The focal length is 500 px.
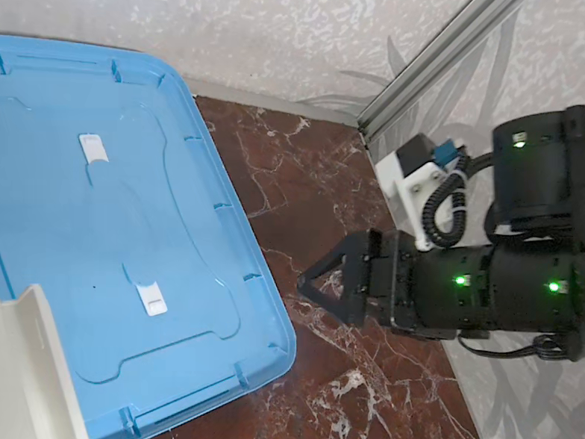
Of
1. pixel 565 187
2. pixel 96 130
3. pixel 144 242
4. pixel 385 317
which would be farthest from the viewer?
pixel 96 130

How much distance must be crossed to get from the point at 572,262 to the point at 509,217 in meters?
0.05

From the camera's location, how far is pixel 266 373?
44.6 cm

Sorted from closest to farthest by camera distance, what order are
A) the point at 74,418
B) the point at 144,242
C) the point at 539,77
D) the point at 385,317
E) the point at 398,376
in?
the point at 74,418 → the point at 385,317 → the point at 144,242 → the point at 398,376 → the point at 539,77

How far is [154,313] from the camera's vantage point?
41.0 centimetres

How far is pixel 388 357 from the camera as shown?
56.5 centimetres

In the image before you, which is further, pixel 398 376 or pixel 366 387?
pixel 398 376

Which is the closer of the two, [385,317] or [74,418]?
[74,418]

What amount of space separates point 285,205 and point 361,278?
9.35 inches

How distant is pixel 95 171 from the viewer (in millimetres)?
443

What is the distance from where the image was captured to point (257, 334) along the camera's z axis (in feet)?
1.52

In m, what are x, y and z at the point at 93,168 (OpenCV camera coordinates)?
(-0.173, -0.039, 0.443)

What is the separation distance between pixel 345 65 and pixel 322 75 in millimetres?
34

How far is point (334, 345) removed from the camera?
0.52 meters

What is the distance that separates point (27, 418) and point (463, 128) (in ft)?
2.18

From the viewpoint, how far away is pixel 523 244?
12.75 inches

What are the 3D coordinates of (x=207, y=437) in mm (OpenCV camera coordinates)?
(-69, 166, 390)

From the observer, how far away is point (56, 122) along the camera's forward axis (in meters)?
0.44

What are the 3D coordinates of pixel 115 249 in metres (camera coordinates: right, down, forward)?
(-0.149, 0.025, 0.418)

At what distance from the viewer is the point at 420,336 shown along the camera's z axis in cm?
40.1

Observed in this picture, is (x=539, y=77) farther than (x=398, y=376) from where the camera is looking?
Yes

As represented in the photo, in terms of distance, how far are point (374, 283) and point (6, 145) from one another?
305 millimetres

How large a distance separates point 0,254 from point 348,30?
1.559 ft
